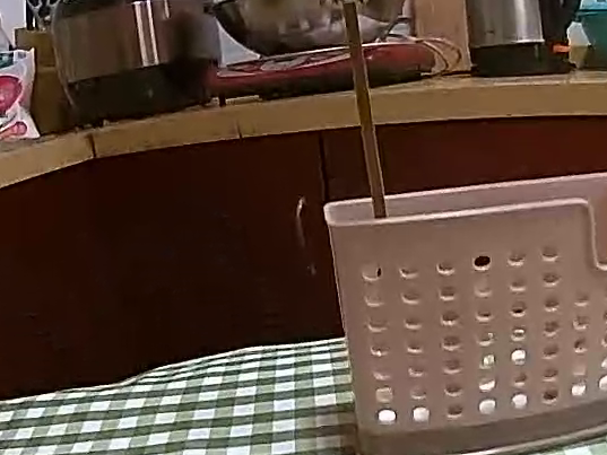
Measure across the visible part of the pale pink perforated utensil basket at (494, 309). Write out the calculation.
Real size ≈ 15.6 cm
Edge pixels: (483, 185), (518, 449)
Size in pixels = √((518 - 483)² + (449 - 185)²) = 266 px
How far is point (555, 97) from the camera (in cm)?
71.4
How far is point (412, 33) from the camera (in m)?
1.237
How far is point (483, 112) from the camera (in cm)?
74.6
